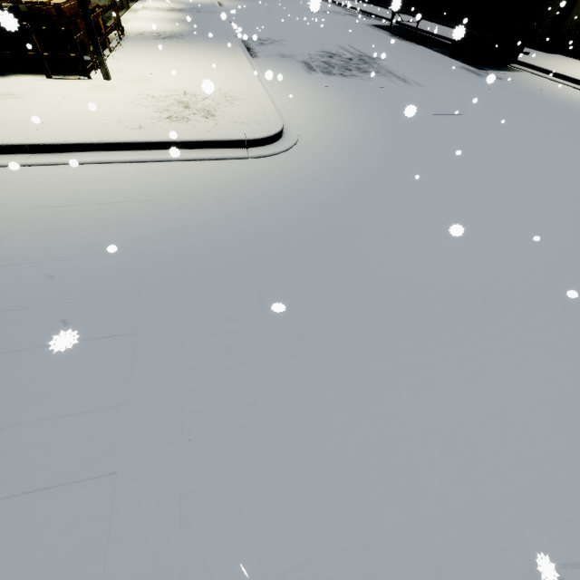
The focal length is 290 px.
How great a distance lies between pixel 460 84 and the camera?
12477 mm

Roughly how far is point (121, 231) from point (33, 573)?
3.89 m

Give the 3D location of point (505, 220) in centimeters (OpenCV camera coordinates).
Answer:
(406, -131, 547)

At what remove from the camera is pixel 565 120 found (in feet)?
32.8

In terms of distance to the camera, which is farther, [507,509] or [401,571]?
[507,509]

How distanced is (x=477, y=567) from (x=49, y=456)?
11.6ft

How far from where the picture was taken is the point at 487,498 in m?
2.48

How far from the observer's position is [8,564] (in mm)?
2035

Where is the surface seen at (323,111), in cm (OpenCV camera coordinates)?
(102, -553, 895)

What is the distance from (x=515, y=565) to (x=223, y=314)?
3.40 m

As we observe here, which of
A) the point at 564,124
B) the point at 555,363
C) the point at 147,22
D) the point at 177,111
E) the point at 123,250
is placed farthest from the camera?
the point at 147,22

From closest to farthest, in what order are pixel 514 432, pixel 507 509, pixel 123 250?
1. pixel 507 509
2. pixel 514 432
3. pixel 123 250

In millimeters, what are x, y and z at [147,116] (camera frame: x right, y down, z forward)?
(-3438, -4180, 6984)

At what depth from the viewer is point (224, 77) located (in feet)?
31.9

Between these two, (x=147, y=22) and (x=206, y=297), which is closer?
(x=206, y=297)

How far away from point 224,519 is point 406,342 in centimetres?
256

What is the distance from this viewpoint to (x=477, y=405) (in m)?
3.02

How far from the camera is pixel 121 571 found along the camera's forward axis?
2049 millimetres

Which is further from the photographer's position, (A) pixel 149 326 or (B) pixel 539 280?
(B) pixel 539 280

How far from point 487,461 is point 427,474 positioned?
61 cm

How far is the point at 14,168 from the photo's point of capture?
373cm

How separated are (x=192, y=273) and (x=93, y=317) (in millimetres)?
1259

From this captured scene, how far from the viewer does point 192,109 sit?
7.55 metres
